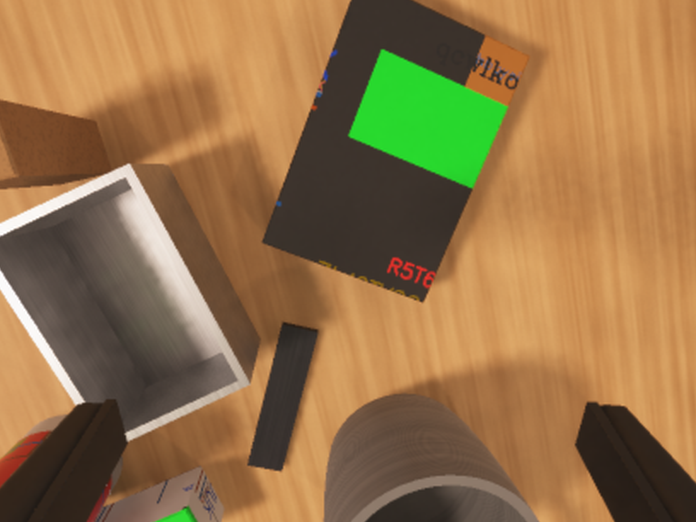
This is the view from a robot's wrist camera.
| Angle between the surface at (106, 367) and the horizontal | 90 deg |
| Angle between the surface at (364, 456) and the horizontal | 88 deg |
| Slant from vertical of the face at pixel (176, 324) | 90 deg |
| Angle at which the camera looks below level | 78 deg |
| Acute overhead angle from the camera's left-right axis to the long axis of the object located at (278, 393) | 75 deg |
